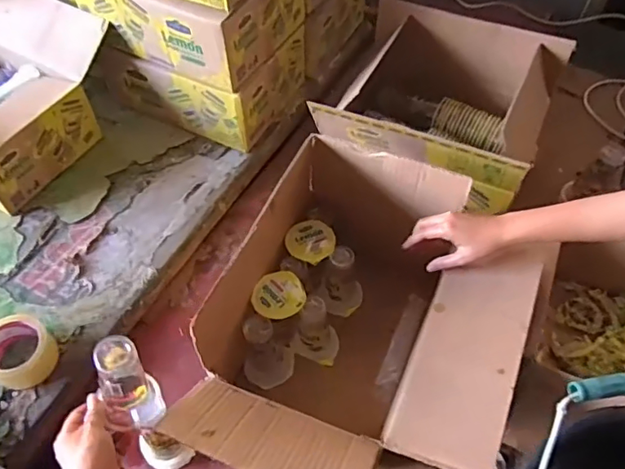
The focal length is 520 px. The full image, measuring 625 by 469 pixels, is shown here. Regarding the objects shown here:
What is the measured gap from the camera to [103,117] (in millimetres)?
1033

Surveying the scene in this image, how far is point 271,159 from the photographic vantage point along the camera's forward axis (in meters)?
1.060

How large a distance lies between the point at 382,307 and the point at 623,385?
0.403 m

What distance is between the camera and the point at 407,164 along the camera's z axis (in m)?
0.723

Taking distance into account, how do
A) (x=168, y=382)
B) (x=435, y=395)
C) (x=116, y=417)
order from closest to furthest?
(x=116, y=417)
(x=435, y=395)
(x=168, y=382)

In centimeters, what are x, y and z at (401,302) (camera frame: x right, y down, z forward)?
(14.6, 11.4, 87.7)

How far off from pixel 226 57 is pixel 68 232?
15.72 inches

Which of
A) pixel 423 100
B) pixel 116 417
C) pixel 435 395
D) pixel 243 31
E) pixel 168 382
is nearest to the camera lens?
pixel 116 417

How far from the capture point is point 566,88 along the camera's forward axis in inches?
46.45

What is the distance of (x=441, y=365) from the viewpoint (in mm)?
657

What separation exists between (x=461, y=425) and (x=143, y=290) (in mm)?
515

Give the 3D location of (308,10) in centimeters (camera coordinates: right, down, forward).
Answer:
(-1.0, -41.5, 100.1)

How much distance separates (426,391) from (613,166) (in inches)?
20.83

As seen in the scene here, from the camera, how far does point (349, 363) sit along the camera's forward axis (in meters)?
0.799

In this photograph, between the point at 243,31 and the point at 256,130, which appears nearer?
the point at 243,31

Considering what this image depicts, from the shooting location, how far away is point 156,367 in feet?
2.561

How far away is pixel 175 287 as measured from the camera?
2.801 feet

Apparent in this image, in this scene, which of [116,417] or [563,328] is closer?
[116,417]

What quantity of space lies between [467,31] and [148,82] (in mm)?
577

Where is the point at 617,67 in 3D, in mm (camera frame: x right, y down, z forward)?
(723, -395, 1320)

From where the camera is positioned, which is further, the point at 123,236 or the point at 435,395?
the point at 123,236

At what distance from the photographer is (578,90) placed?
1.173 meters

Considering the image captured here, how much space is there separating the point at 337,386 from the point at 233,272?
0.827ft
